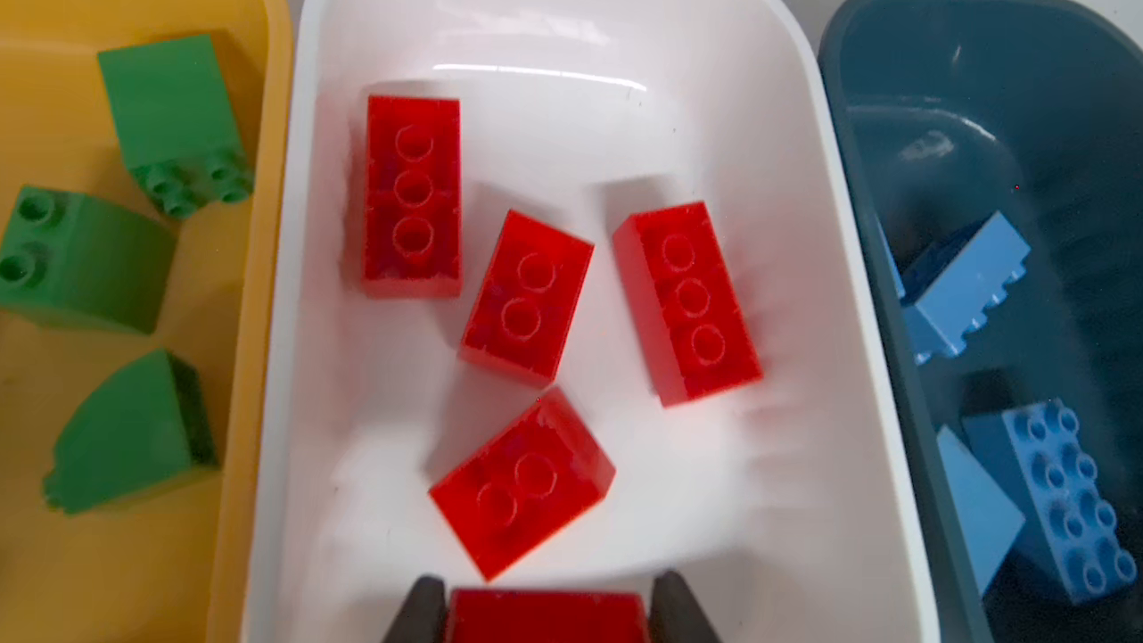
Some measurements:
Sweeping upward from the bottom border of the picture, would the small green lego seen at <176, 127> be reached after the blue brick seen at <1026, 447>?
yes
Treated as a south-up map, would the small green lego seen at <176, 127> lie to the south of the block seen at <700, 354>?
yes
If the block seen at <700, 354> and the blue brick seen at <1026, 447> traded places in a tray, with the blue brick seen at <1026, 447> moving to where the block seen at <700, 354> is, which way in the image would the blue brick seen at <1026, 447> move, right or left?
left
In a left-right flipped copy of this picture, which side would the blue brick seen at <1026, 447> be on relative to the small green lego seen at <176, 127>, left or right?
left
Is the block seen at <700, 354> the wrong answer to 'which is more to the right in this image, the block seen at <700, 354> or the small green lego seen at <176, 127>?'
no
